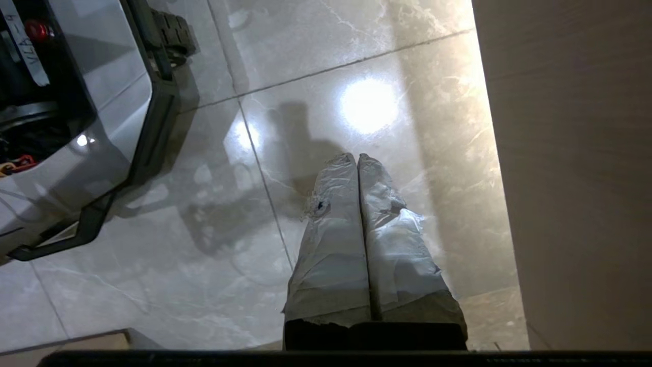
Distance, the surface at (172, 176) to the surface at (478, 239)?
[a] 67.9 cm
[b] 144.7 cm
a
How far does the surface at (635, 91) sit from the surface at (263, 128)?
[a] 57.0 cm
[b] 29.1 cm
a
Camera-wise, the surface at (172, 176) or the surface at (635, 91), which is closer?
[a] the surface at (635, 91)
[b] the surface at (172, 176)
a
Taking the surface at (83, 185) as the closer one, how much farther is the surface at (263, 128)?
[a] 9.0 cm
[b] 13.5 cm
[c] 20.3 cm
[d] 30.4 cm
c
